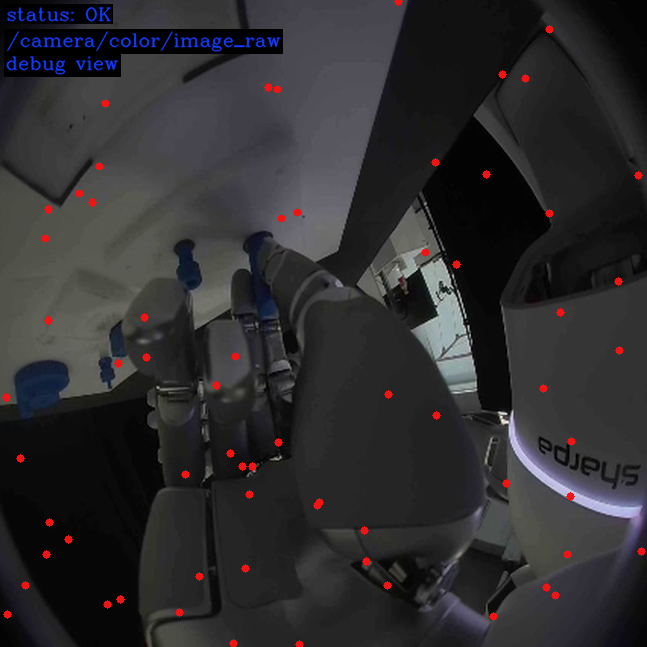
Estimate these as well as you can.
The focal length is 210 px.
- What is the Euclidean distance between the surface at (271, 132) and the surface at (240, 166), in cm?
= 1.8
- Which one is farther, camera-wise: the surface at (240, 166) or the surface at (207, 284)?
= surface at (207, 284)
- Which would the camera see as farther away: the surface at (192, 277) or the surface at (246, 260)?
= surface at (246, 260)
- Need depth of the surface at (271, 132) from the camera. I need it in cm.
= 7.5
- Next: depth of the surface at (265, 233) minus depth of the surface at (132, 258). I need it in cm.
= 5.1
